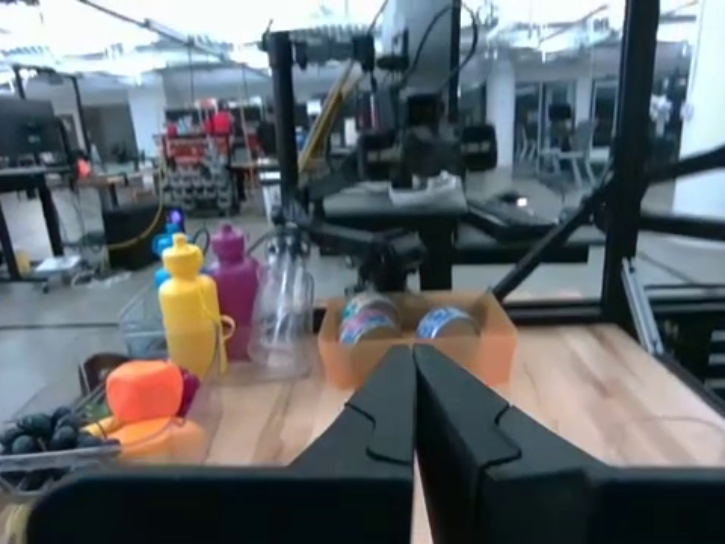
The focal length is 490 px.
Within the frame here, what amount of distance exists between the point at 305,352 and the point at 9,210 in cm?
496.7

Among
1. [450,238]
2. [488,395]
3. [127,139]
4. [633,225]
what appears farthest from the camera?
[127,139]

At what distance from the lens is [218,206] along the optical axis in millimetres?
5163

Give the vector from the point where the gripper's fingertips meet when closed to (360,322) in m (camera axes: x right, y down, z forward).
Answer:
(-0.014, 0.046, 0.531)

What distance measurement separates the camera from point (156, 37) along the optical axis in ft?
15.804

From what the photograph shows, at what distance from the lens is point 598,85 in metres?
4.407

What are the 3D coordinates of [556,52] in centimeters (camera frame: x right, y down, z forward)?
(172.9, -195.6, 432.7)

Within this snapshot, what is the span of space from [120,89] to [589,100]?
4532 millimetres

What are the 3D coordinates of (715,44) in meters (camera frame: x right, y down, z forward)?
(2.480, -1.598, 3.387)

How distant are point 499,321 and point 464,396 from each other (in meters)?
0.625

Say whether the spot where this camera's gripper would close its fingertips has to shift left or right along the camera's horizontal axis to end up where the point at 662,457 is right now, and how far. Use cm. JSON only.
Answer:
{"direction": "right", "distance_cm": 28.0}

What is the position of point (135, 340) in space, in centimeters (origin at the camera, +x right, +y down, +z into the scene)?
(-28.5, 8.6, 61.3)

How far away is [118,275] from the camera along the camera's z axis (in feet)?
14.759

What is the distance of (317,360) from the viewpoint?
70.9 cm

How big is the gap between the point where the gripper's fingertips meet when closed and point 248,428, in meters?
0.494

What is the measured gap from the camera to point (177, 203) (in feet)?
16.736

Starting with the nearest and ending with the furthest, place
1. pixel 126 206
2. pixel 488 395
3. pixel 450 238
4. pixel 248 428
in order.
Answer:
1. pixel 488 395
2. pixel 248 428
3. pixel 450 238
4. pixel 126 206

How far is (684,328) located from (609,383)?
0.851 ft

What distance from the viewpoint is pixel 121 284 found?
423.9 centimetres

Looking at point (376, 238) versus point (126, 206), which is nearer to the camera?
point (376, 238)

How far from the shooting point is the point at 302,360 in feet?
2.238

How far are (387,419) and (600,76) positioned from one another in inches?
202.63

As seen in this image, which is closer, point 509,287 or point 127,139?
point 509,287

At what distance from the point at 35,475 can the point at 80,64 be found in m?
5.572

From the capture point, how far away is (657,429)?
507 mm

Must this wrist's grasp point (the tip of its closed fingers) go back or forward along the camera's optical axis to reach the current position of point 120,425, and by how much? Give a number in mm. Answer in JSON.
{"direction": "forward", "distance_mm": 379}

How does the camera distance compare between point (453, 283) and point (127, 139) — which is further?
point (127, 139)
